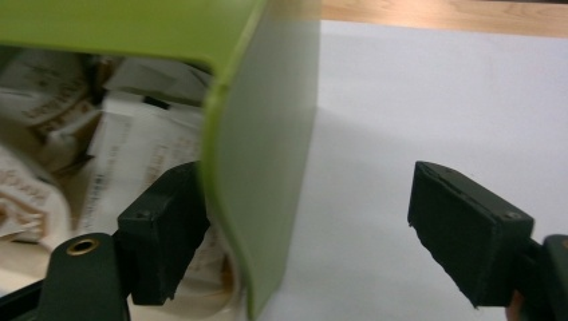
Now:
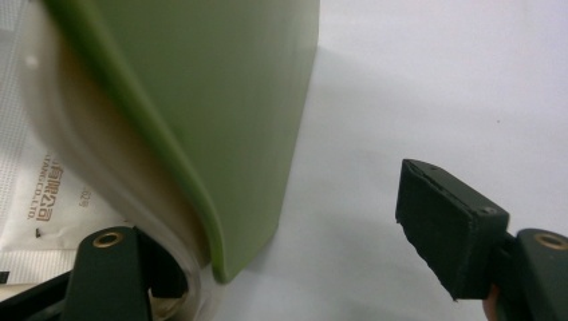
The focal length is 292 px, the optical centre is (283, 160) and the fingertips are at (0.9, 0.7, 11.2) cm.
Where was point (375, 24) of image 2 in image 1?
[366, 88]
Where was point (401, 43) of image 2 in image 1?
[389, 105]
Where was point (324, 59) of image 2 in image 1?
[324, 118]
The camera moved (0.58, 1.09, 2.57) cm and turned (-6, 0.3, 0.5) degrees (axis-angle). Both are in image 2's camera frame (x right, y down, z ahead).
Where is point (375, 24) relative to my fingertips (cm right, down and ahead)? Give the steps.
In image 1: (366, 88)
Lens distortion: small
Corrected for the turn = (366, 88) rotated by (6, -0.3, -0.5) degrees = (366, 54)
Shift in y = 54 - 24 = 30 px
Pixels from centre = 54 - 160 = -106 px
Depth = (focal length * move down - pixels from centre * move ahead) / shift = (292 * 1.09 - (-106) * 2.57) / 30 = (318.28 - (-272.42)) / 30 = 590.7 / 30 = 19.7 cm
Right of the camera = (x - centre x) * depth / focal length = (375 - 283) * 19.7 / 292 = 6.2 cm
Down from the camera = (y - centre y) * depth / focal length = (24 - 160) * 19.7 / 292 = -9.2 cm
From the fingertips = (right, down, depth) - fingertips = (6.2, -9.2, 19.7) - (0.9, 0.7, 11.2) = (5.3, -9.9, 8.5) cm
Between the fingers? no
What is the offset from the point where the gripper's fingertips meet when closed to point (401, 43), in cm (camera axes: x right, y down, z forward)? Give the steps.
In image 1: (389, 105)
Lens distortion: small
Corrected for the turn = (389, 105) rotated by (6, -0.3, -0.5) degrees = (389, 72)
Shift in y = 72 - 43 = 29 px
Pixels from centre = 72 - 160 = -88 px
Depth = (focal length * move down - pixels from centre * move ahead) / shift = (292 * 1.09 - (-88) * 2.57) / 29 = (318.28 - (-226.16)) / 29 = 544.44 / 29 = 18.8 cm
Right of the camera = (x - centre x) * depth / focal length = (401 - 283) * 18.8 / 292 = 7.6 cm
Down from the camera = (y - centre y) * depth / focal length = (43 - 160) * 18.8 / 292 = -7.5 cm
From the fingertips = (right, down, depth) - fingertips = (7.6, -7.5, 18.8) - (0.9, 0.7, 11.2) = (6.7, -8.2, 7.6) cm
Between the fingers? no
